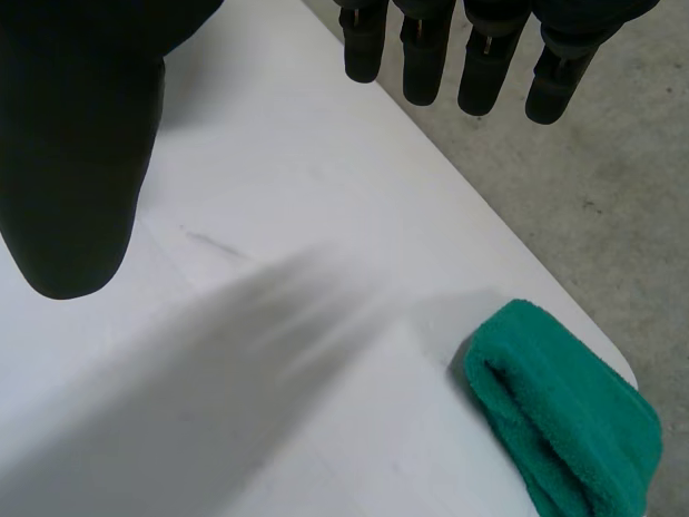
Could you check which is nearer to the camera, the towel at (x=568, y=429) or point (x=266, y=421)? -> point (x=266, y=421)
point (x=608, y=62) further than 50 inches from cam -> no
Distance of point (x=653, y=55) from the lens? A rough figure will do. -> 21 inches
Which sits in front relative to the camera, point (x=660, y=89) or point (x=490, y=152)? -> point (x=660, y=89)
